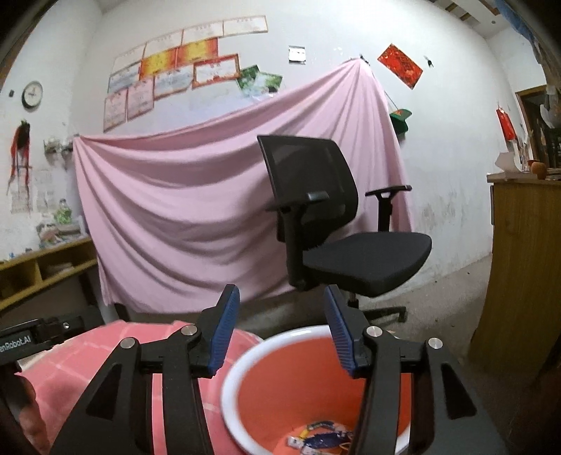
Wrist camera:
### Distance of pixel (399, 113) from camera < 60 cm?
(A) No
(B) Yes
A

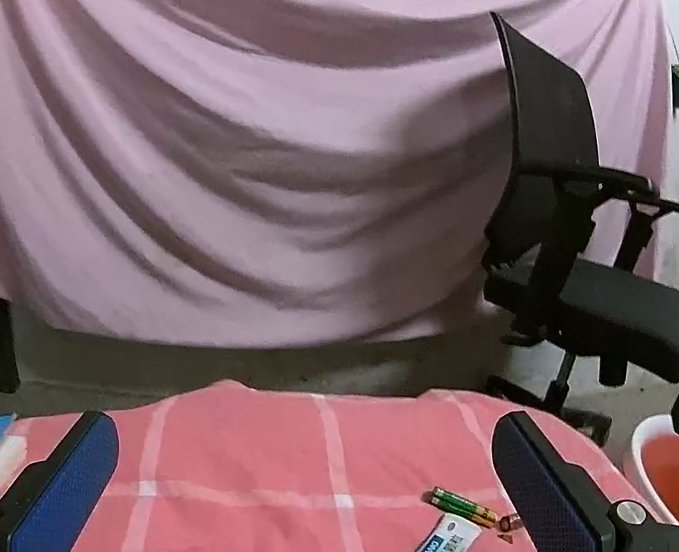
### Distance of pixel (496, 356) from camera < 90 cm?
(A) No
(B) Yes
A

